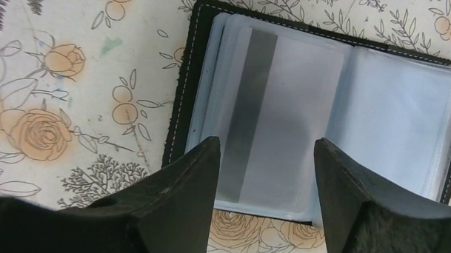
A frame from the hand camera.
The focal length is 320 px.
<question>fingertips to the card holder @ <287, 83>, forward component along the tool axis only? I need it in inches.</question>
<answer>1.1</answer>
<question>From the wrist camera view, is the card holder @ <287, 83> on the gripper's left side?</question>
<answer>Nope.</answer>
